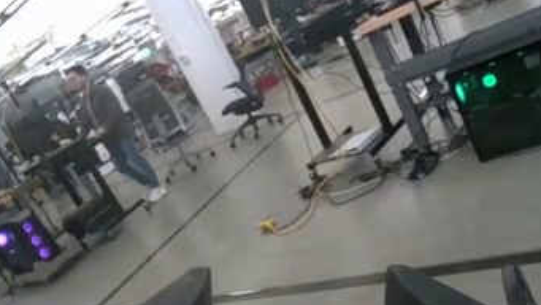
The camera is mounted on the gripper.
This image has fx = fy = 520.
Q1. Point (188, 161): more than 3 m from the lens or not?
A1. yes

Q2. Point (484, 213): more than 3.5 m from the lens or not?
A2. no

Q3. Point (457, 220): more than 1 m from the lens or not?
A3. yes

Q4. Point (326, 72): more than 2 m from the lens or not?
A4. yes

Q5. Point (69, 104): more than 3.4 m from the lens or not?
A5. yes

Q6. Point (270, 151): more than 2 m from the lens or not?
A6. yes

